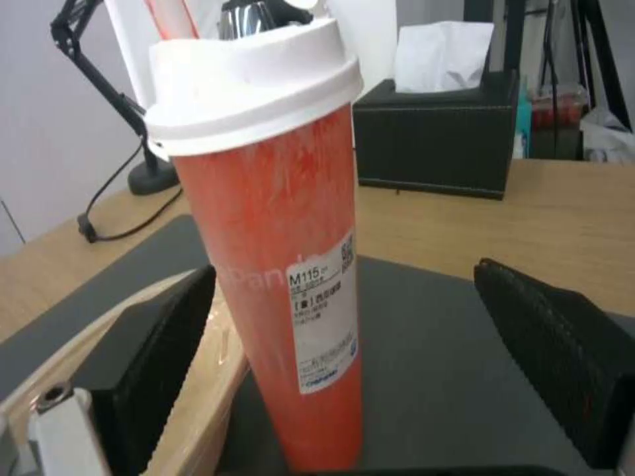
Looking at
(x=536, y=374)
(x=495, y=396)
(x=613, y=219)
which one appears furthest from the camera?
(x=613, y=219)

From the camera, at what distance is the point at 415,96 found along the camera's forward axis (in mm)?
430

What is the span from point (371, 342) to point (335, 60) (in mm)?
203

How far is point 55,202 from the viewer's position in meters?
0.934

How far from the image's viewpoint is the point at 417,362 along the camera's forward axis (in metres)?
0.253

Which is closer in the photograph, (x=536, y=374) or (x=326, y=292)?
(x=536, y=374)

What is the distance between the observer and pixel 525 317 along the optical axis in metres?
0.095

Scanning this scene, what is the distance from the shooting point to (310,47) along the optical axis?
10.5 cm

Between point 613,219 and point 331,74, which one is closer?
point 331,74

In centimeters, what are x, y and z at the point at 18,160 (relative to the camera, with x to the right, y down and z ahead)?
(-82.2, -16.1, 86.5)

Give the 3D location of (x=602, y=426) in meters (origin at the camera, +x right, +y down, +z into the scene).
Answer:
(0.063, 0.032, 0.071)

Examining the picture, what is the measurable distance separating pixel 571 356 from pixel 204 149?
10.9cm

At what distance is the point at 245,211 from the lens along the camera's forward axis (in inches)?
4.43

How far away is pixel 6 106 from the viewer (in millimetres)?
831

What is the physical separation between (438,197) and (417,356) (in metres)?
0.231

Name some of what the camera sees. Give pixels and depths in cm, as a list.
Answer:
- cup [284, 266]: 12.6 cm

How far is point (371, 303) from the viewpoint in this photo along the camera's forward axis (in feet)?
1.017

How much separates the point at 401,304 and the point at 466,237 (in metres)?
0.120
